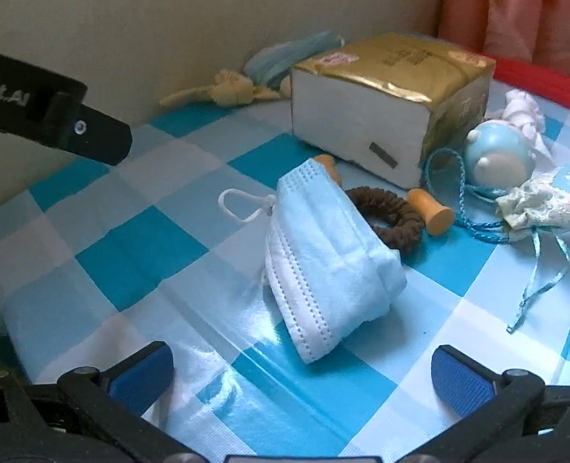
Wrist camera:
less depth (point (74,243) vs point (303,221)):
point (303,221)
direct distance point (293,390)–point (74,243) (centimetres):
15
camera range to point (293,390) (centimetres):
15
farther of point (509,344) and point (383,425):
point (509,344)
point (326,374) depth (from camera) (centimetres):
15
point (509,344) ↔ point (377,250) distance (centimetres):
8
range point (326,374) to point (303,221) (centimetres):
6
